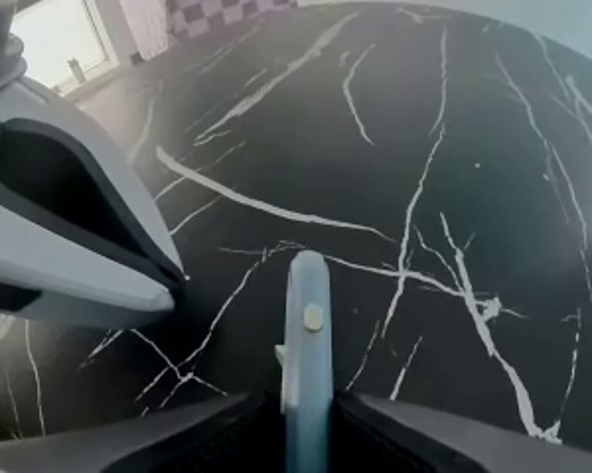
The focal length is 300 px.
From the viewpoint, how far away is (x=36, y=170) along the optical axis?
9.7cm

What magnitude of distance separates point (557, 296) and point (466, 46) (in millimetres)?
351

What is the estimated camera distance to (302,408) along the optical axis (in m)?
0.095

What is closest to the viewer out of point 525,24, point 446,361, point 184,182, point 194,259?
point 446,361

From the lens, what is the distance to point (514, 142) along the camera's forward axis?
0.640ft

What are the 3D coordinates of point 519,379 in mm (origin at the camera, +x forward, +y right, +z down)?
(104, 100, 63)

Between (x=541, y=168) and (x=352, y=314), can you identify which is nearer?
(x=352, y=314)

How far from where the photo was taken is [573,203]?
0.513 feet

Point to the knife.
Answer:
[304, 385]

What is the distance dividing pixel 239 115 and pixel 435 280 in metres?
0.198

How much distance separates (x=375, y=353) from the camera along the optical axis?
12.0 centimetres

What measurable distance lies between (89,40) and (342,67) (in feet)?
10.448

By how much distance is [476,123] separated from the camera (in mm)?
211

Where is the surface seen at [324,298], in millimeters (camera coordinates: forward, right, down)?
(116, 11, 25)

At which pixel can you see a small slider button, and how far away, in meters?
(314, 316), 0.110 meters

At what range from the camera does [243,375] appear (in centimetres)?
11.9

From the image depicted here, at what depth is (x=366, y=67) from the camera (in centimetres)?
27.7

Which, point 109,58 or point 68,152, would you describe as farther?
point 109,58

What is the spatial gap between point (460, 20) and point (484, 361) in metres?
0.536
